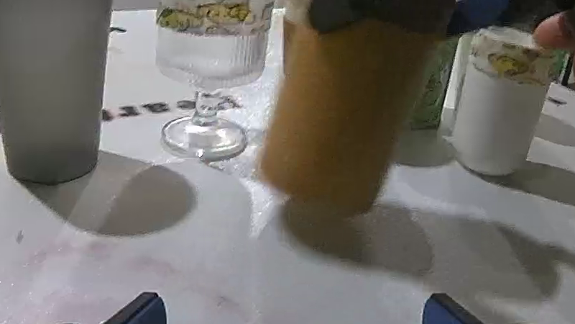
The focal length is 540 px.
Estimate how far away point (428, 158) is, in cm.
39.5
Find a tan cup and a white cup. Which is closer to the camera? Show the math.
Tan cup: at (351, 86), depth ≈ 22.7 cm
White cup: at (510, 73), depth ≈ 33.4 cm
Depths: 22.7 < 33.4
Closer: tan cup
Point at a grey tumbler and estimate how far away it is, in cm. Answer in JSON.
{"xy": [47, 21], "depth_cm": 24.3}
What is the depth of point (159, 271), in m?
0.240
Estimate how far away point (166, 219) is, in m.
0.278
